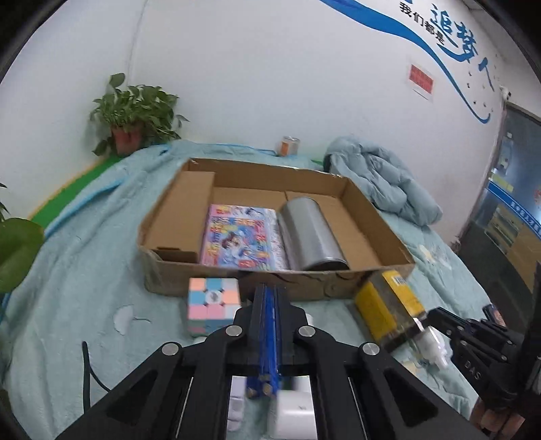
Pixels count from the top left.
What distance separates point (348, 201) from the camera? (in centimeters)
Approximately 56.5 cm.
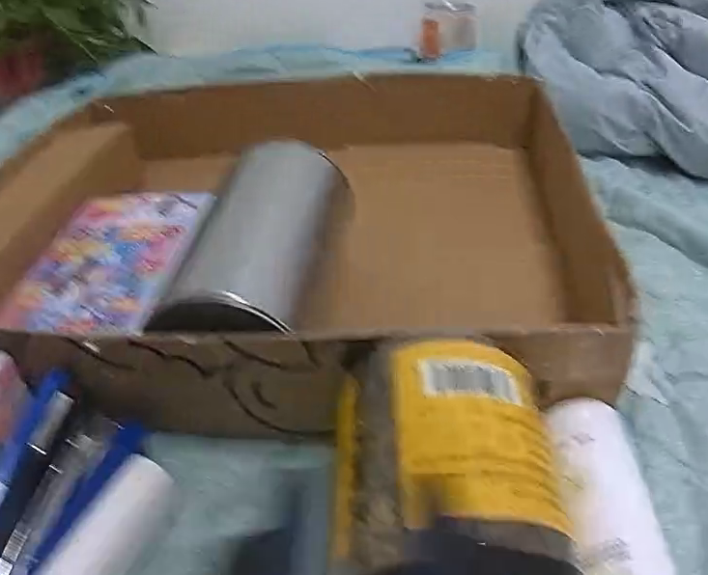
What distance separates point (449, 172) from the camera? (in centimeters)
Approximately 49.3 cm.
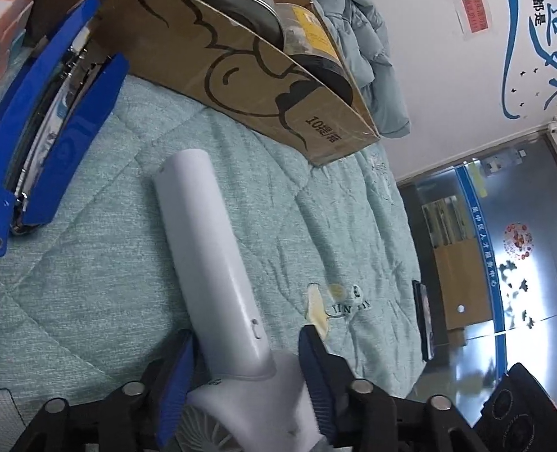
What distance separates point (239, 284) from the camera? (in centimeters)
Approximately 11.7 cm.
